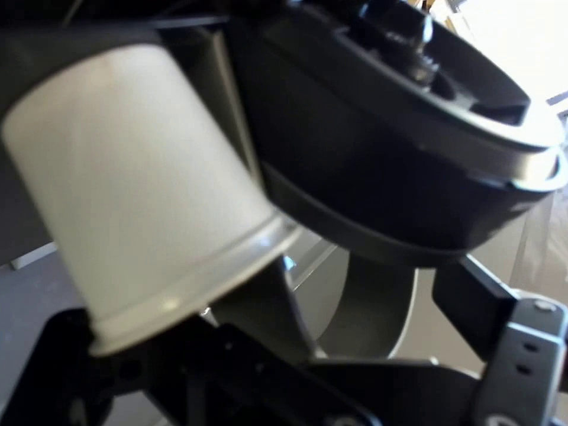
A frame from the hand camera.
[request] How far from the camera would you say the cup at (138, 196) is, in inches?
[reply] 2.8 inches or so.
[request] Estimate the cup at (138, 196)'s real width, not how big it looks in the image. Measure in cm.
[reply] roughly 3.8 centimetres
